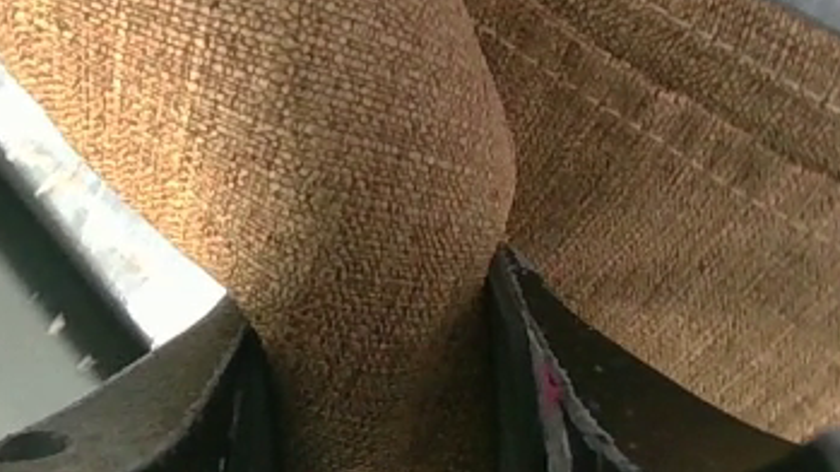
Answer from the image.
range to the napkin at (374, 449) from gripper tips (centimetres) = 3.9
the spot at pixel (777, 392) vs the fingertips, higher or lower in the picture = lower
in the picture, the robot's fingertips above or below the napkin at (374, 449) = above
